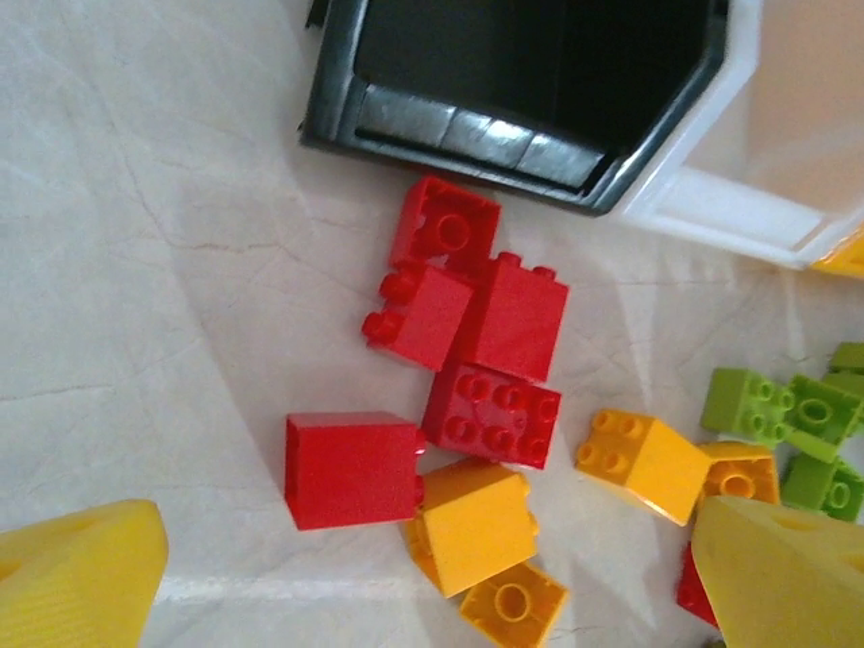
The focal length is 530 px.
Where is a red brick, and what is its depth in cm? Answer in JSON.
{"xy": [350, 469], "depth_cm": 16.5}
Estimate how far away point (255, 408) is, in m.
0.18
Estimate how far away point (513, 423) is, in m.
0.20
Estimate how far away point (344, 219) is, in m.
0.20
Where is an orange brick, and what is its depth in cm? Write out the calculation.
Position in the image: (475, 524)
Endpoints: (410, 550), (530, 491)
Span in the image = √((530 - 410)² + (550 - 491)²) = 134 px
True span ≈ 5.0 cm
Depth = focal length × true span / span in the image = 530 × 5.0 / 134 = 19.8 cm
